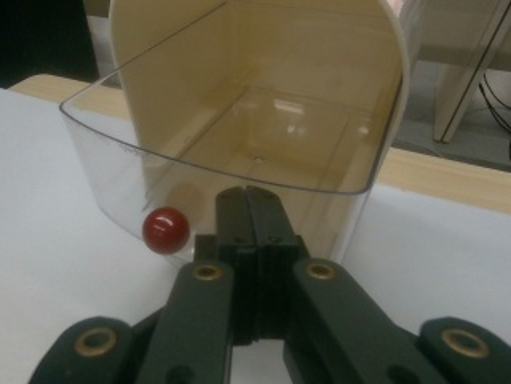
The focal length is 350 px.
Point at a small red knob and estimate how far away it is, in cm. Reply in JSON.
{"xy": [166, 231], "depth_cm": 14.0}
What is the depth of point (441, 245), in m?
0.282
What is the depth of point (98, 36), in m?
2.134
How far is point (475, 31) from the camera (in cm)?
117.1
